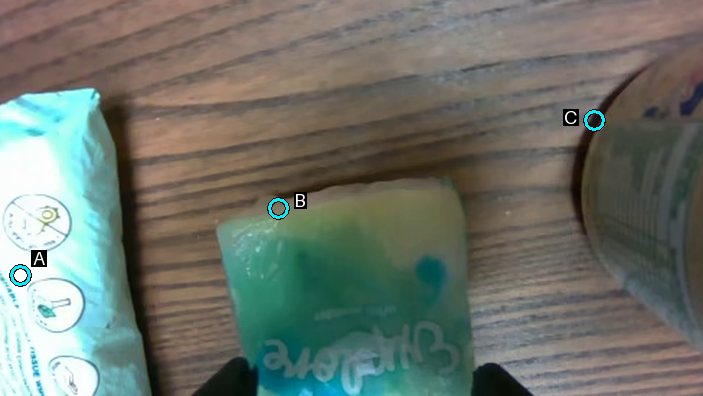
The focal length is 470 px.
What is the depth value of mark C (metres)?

0.113

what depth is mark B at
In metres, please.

0.100

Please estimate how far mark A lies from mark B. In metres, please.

0.061

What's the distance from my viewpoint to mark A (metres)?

0.107

